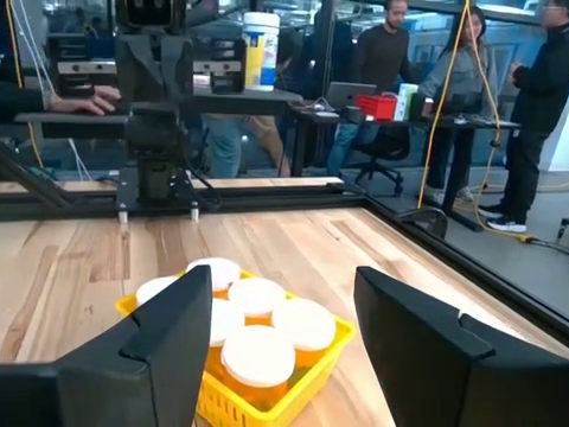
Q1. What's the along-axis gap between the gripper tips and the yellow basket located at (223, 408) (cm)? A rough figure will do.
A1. ~8 centimeters

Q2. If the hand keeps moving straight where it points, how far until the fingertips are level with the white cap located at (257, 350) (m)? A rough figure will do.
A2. ~0.10 meters

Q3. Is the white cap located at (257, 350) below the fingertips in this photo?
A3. yes

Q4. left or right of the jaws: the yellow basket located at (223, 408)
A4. left

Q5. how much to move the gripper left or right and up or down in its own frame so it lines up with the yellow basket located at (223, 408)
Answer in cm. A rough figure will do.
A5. 3 centimeters to the left, 14 centimeters down

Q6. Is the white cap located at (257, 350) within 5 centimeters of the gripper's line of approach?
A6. no

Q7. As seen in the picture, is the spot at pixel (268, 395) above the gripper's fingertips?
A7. no

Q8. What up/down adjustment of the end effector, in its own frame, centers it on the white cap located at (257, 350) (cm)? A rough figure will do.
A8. 11 centimeters down

